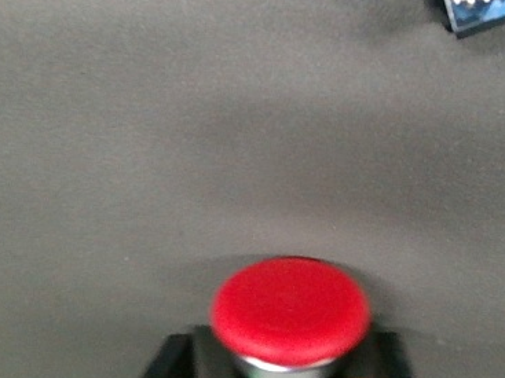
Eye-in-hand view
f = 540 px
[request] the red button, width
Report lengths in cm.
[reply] Best guess: 3.9 cm.
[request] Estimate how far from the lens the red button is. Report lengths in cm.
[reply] Somewhere near 12.9 cm.
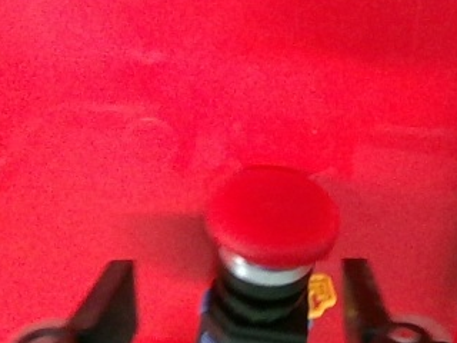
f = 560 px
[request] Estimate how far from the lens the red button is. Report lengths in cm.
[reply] Somewhere near 16.2 cm.
